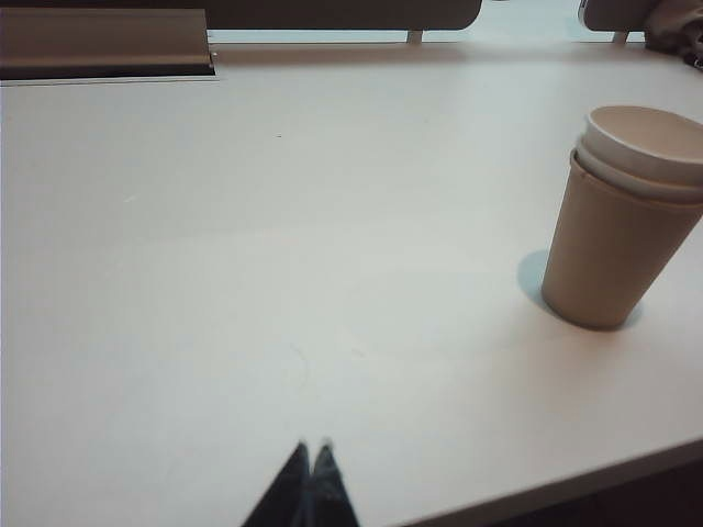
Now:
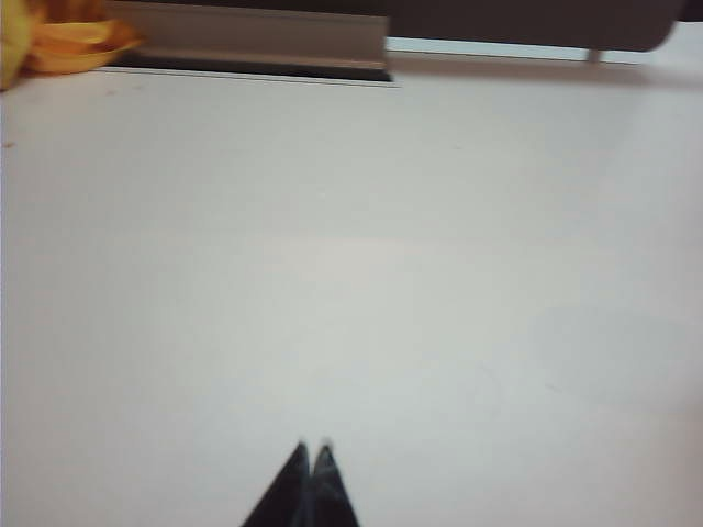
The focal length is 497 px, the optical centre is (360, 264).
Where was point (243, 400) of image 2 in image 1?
[34, 431]
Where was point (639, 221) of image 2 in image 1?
[449, 186]
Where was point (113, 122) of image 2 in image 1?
out of view
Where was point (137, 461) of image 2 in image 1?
out of view
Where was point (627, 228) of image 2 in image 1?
[438, 194]
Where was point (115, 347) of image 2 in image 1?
out of view
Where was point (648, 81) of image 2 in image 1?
[465, 57]
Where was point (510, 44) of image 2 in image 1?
[333, 30]
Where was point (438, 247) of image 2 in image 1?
[259, 236]
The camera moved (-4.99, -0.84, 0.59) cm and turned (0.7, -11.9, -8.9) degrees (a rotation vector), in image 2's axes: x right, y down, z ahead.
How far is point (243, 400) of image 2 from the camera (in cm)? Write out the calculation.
Match in image 1: (34, 431)
Lens distortion: small
Corrected for the turn = (34, 431) rotated by (-0.7, 11.9, 8.9) degrees = (145, 380)
Parallax in x = 145 − 243 = -98 px
Pixels from centre = 145 − 360 = -215 px
Depth = (focal length × move right − pixels from centre × move ahead) ÷ parallax = (497 × (-4.99) − (-215) × 0.59) ÷ (-98) = (-2480.03 − (-126.85)) ÷ (-98) = -2353.18 ÷ (-98) = 24.0 cm
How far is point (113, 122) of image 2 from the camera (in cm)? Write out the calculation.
Match in image 1: out of view, so can't triangulate
Depth ≈ 48.4 cm
